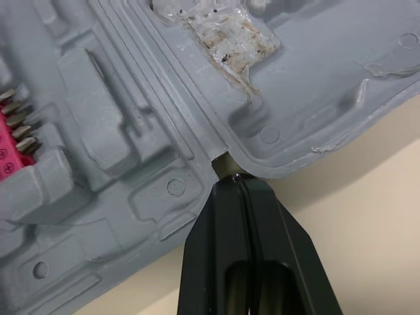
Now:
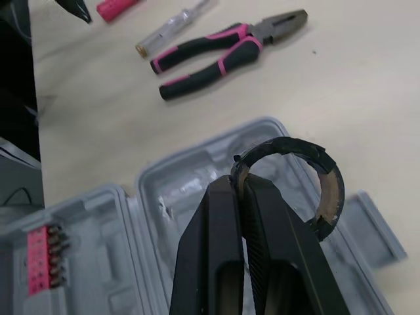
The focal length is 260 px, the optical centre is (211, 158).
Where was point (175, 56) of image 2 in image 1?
out of view
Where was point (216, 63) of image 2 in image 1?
out of view
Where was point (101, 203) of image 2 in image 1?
out of view
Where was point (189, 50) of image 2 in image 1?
out of view
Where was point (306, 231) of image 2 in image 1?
on the gripper
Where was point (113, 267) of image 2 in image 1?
[59, 13]
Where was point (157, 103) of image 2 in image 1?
out of view
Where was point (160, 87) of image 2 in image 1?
out of view
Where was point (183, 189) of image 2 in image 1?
out of view
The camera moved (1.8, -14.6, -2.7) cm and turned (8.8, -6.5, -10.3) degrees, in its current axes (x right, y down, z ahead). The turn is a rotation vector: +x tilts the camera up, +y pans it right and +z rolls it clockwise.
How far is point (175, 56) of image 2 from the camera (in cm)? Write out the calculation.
Match in image 1: out of view, so can't triangulate
Estimated depth ≈ 25.2 cm
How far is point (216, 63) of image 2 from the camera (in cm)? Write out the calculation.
Match in image 1: out of view, so can't triangulate
Estimated depth ≈ 23.6 cm
